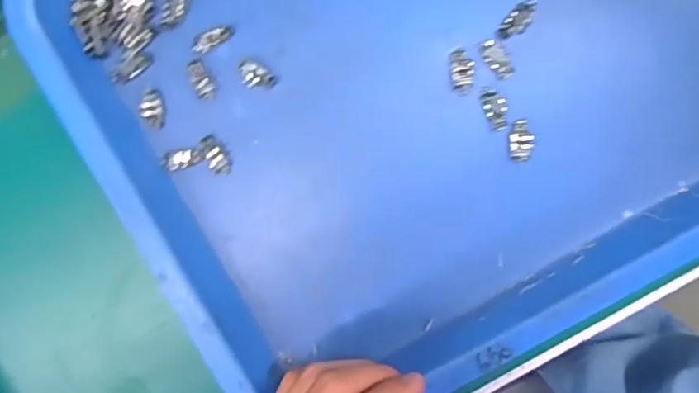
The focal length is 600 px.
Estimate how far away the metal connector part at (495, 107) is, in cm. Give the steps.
Endpoints: (487, 87), (501, 130)
Physical size ≈ 2.7 cm
Size in pixels = √((501 − 487)² + (130 − 87)²) = 45 px
Distance from the camera = focal length × physical size / size in pixels = 600 × 2.7 / 45 = 36.0 cm
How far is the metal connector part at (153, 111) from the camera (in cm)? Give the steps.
Endpoints: (151, 88), (151, 127)
Physical size ≈ 2.4 cm
Size in pixels = 127 − 88 = 39 px
Distance from the camera = focal length × physical size / size in pixels = 600 × 2.4 / 39 = 36.9 cm
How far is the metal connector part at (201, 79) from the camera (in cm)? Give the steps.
Endpoints: (192, 60), (210, 98)
Physical size ≈ 2.6 cm
Size in pixels = √((210 − 192)² + (98 − 60)²) = 42 px
Distance from the camera = focal length × physical size / size in pixels = 600 × 2.6 / 42 = 37.1 cm
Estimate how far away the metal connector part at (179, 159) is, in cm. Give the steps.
Endpoints: (161, 163), (200, 154)
Physical size ≈ 2.5 cm
Size in pixels = √((200 − 161)² + (163 − 154)²) = 40 px
Distance from the camera = focal length × physical size / size in pixels = 600 × 2.5 / 40 = 37.5 cm
